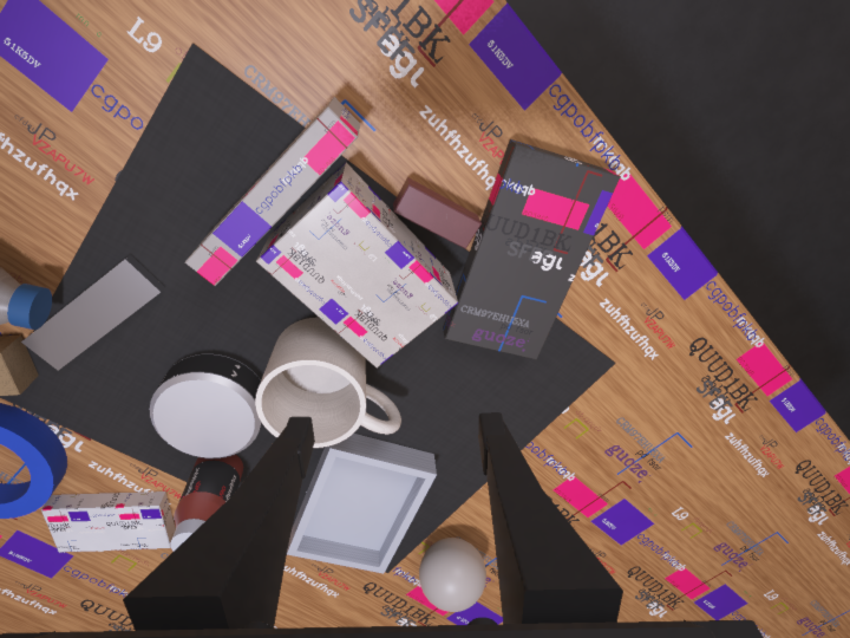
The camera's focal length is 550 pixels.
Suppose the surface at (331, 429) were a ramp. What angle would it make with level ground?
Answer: Approximately 89°.
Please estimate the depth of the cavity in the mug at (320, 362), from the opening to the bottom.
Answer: Approximately 2.4 inches.
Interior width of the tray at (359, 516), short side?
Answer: Approximately 3.3 inches.
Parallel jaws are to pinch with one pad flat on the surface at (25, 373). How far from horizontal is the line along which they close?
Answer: Approximately 0°.
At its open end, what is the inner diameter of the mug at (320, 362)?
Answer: Approximately 2.8 inches.
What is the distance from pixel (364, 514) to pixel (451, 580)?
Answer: Approximately 4.0 inches.
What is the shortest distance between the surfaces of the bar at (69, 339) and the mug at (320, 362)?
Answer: Approximately 3.6 inches.
